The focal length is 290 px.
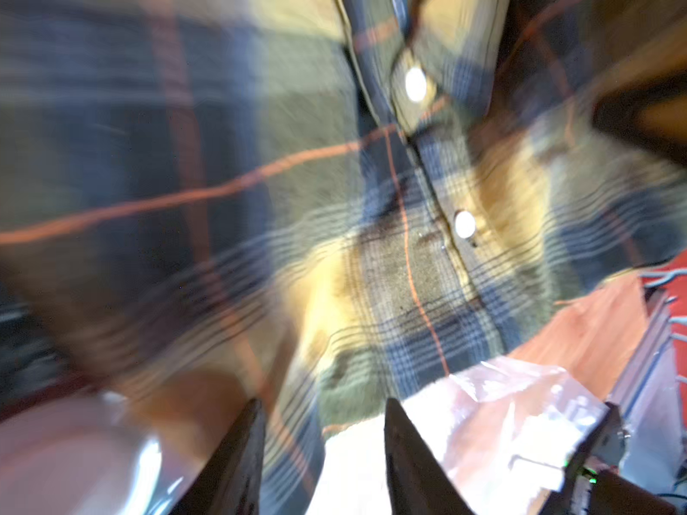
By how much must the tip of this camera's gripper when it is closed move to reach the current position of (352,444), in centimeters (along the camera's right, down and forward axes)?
(1.2, 5.6, 7.9)

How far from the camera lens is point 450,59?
0.461ft

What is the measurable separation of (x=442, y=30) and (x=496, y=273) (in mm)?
118

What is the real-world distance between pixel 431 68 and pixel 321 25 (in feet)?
0.20

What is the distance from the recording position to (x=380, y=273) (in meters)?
0.14

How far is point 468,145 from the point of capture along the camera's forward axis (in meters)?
0.16

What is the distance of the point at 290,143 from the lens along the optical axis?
104 millimetres

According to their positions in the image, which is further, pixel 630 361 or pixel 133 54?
pixel 630 361

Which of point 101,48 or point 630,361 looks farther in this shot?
point 630,361

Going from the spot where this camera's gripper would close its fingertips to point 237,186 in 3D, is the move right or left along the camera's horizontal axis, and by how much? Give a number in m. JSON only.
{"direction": "left", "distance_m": 0.028}

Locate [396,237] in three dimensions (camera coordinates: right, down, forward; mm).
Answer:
(26, -10, 146)

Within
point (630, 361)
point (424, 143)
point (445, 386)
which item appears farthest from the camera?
point (630, 361)

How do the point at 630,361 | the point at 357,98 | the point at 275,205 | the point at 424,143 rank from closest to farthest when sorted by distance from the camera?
the point at 275,205, the point at 357,98, the point at 424,143, the point at 630,361

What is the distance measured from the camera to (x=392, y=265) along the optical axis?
0.477 ft

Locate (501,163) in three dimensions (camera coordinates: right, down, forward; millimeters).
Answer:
(85, -48, 162)

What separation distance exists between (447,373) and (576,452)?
31.4 centimetres

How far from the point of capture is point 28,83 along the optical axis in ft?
0.19

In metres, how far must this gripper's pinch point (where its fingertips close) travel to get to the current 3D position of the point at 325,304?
0.05

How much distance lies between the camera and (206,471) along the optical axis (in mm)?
63

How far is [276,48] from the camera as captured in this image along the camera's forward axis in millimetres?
94

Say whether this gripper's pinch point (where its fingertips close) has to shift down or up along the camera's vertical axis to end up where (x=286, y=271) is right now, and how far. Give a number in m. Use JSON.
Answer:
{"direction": "up", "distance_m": 0.043}

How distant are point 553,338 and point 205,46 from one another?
349mm

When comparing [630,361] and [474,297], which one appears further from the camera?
[630,361]

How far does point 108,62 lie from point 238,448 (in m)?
0.10

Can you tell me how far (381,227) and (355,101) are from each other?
0.06m

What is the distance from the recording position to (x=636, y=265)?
0.17 m

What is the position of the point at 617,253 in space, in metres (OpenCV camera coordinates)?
(0.148, -0.002, 0.169)
